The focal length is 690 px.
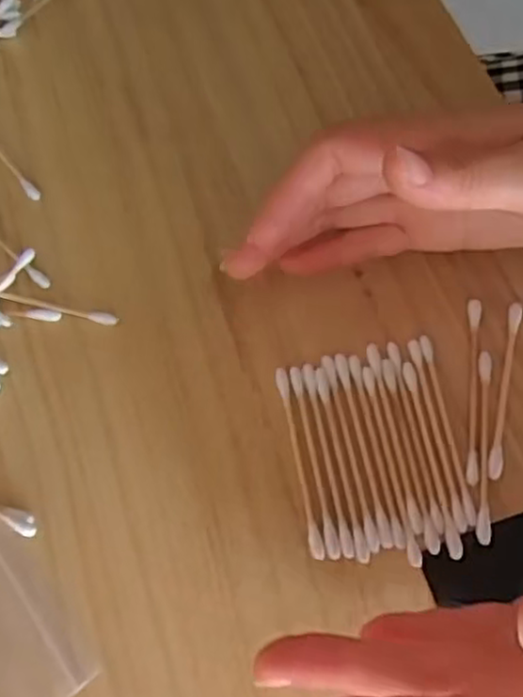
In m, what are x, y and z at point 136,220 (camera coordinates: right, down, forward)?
(-0.056, -0.057, 0.301)

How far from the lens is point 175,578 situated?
26.5 centimetres

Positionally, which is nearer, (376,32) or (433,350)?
(433,350)

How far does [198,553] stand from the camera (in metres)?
0.267

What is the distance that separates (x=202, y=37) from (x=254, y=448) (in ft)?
0.663

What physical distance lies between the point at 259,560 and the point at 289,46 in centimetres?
23.6

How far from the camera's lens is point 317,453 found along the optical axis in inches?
10.87

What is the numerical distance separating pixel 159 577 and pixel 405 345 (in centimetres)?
13.0

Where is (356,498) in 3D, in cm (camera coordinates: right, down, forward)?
(3.5, 5.5, 27.2)

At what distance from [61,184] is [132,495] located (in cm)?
14.0

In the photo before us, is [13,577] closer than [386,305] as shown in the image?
Yes

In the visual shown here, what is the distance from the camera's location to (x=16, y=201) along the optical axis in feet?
0.975

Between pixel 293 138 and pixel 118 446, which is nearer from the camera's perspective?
pixel 118 446

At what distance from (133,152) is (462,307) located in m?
0.161

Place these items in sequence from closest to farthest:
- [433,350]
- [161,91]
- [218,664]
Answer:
[218,664]
[433,350]
[161,91]

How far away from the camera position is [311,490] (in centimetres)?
27.2

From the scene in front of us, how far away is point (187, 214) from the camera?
0.305 m

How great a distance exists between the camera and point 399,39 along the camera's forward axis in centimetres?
33.4

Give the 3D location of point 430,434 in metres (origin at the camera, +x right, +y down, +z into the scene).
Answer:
(0.064, 0.032, 0.280)

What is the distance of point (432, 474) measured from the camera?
0.905 ft

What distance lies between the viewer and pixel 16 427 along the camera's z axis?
27.3 cm

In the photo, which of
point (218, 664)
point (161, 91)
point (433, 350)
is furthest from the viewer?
point (161, 91)

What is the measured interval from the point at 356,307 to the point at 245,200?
6.8cm
